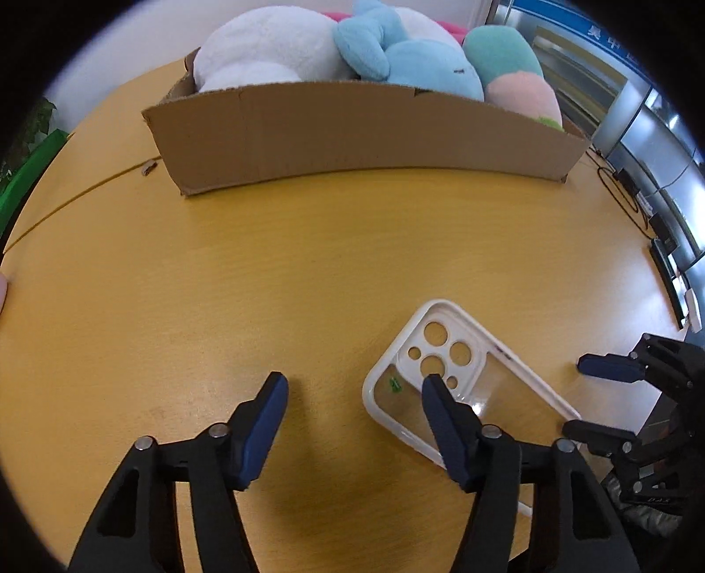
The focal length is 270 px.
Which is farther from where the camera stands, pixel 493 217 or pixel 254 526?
pixel 493 217

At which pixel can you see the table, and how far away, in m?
(176, 287), 0.155 m

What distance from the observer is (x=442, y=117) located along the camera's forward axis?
163 millimetres

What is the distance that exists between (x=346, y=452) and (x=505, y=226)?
0.716ft

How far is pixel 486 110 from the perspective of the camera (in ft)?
0.518

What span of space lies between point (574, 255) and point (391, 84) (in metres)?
0.236

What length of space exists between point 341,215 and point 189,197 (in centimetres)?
13.5

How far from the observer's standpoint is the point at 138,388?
0.124 meters

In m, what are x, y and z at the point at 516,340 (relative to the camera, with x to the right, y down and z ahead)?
(0.112, 0.025, 0.162)

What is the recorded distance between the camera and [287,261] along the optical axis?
171 millimetres

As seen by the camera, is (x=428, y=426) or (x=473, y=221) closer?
(x=428, y=426)

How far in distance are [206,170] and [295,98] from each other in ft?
0.273

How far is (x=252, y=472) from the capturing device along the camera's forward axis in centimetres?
6.5

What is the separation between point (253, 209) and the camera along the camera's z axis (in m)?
0.187

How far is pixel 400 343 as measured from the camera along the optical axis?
0.151 meters

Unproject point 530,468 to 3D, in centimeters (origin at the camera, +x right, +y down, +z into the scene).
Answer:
(5.3, 4.9, 5.7)

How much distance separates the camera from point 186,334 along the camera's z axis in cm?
14.3

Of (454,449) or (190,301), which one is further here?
(190,301)
